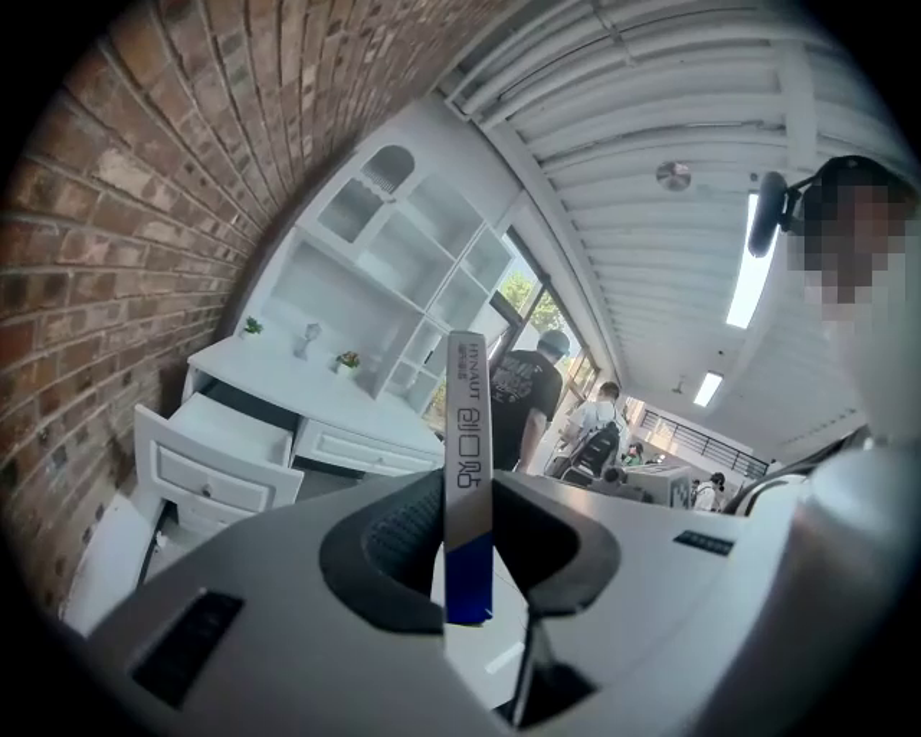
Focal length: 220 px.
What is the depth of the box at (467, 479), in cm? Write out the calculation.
Real size: about 2.2 cm
Opposite edges: (443, 479), (491, 479)
Apparent size = 491 - 443 = 48 px
Depth = focal length * real size / apparent size = 220 * 2.2 / 48 = 10.1 cm
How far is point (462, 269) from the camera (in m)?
1.11
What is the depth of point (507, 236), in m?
1.92
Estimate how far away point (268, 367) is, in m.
0.64
